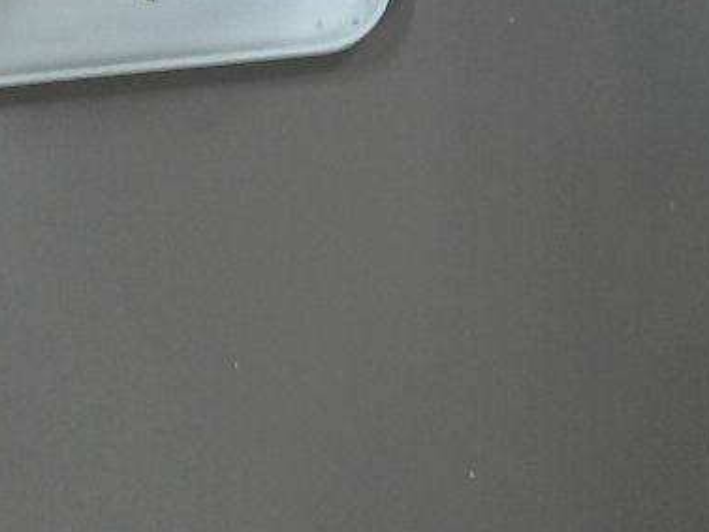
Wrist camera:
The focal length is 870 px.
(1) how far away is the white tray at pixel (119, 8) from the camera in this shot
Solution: 40.7 centimetres
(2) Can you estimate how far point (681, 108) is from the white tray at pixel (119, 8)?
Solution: 26.5 centimetres
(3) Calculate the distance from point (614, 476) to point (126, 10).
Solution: 30.7 centimetres
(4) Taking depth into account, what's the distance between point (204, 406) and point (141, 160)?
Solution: 11.7 centimetres
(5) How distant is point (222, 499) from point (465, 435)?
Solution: 11.1 centimetres
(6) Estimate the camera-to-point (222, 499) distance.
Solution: 38.8 centimetres
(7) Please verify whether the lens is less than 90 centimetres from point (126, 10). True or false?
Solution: true
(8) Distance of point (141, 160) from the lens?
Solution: 40.4 centimetres
